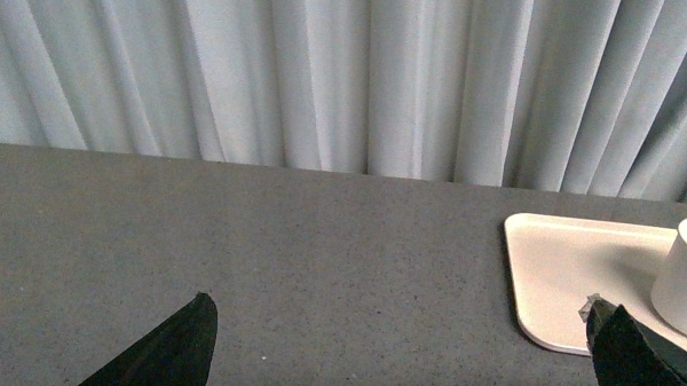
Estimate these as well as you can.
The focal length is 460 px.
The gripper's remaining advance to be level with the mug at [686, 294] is 240 mm.
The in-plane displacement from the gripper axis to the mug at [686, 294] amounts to 289 mm right and 198 mm down.
